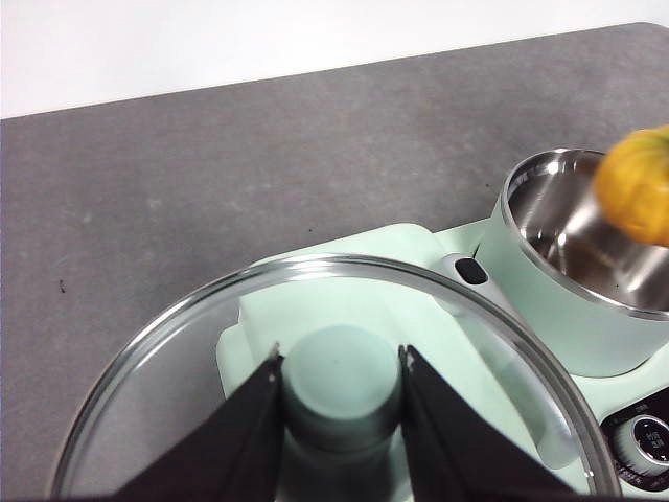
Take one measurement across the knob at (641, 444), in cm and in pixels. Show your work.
True span ≈ 3.6 cm
Opposite edges: (641, 415), (641, 474)
Span in the image = 474 - 415 = 59 px
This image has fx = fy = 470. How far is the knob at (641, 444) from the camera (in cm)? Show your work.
Distance = focal length · true span / span in the image = 470 · 3.6 / 59 = 28.7 cm
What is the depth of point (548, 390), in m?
0.159
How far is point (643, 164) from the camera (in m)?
0.301
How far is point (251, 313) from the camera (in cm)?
18.6
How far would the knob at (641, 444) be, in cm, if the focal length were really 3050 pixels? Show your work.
Distance = focal length · true span / span in the image = 3050 · 3.6 / 59 = 186.1 cm
